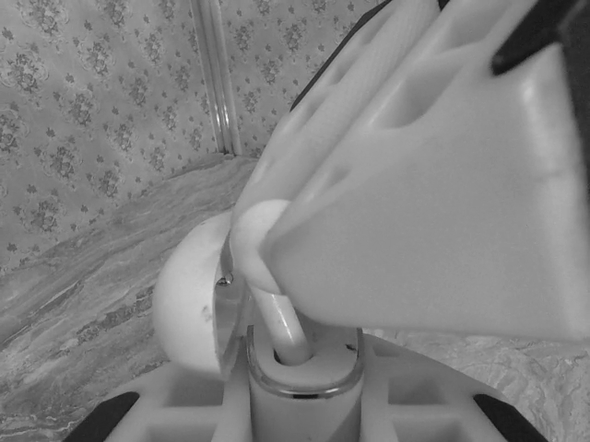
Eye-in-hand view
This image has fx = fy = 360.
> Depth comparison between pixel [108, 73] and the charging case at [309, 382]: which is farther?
pixel [108, 73]
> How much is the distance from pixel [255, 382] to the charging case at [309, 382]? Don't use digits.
one centimetre
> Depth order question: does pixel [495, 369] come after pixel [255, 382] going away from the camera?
yes
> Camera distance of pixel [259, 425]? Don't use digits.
six centimetres
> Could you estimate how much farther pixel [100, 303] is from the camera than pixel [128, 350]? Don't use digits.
six centimetres
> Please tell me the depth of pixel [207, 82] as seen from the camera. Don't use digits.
seventy-nine centimetres
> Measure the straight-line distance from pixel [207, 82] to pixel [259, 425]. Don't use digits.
eighty-three centimetres
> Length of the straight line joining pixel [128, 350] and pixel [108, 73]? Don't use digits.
forty-six centimetres
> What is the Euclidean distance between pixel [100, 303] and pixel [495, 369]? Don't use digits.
forty-three centimetres
